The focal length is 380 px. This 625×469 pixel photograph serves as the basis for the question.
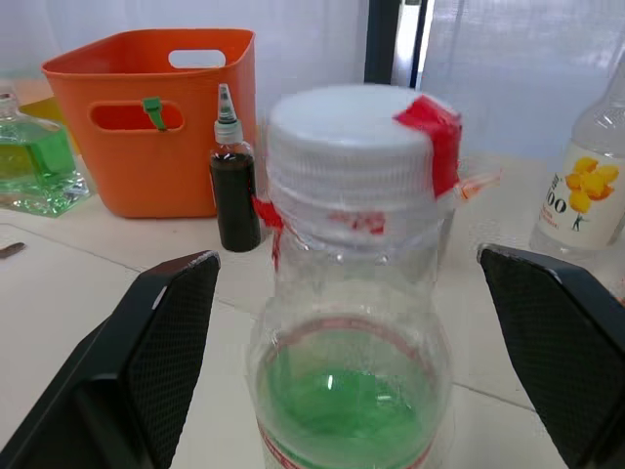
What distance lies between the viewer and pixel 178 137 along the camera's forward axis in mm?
337

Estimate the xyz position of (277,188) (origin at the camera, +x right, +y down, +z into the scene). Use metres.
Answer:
(-0.006, -0.008, 0.070)

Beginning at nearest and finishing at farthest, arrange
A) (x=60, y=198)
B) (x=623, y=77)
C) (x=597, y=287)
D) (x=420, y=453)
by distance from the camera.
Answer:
(x=597, y=287)
(x=420, y=453)
(x=623, y=77)
(x=60, y=198)

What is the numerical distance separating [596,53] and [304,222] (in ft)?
2.227

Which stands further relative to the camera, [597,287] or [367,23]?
[367,23]

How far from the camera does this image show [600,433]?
0.061 m

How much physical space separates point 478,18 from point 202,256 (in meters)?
0.665

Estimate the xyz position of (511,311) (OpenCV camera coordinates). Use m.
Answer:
(0.045, 0.018, 0.086)

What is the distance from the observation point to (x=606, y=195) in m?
0.292

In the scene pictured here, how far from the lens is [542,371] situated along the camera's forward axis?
7.4 centimetres

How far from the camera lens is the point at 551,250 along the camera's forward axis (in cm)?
32.3

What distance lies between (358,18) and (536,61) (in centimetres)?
29.3

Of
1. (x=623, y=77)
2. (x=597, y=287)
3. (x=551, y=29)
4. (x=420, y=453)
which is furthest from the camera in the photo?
(x=551, y=29)

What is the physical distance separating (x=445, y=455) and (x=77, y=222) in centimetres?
40.0

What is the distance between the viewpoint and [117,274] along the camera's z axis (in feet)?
1.087

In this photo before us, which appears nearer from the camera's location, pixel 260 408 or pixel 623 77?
pixel 260 408

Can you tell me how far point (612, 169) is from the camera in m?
0.283

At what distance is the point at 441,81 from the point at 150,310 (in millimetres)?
695

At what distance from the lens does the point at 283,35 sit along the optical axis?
0.713 metres

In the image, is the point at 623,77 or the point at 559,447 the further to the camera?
the point at 623,77

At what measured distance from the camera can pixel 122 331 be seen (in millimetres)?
60

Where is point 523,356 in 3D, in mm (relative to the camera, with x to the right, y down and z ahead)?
(45, 27, 81)

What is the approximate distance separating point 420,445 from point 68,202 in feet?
1.477
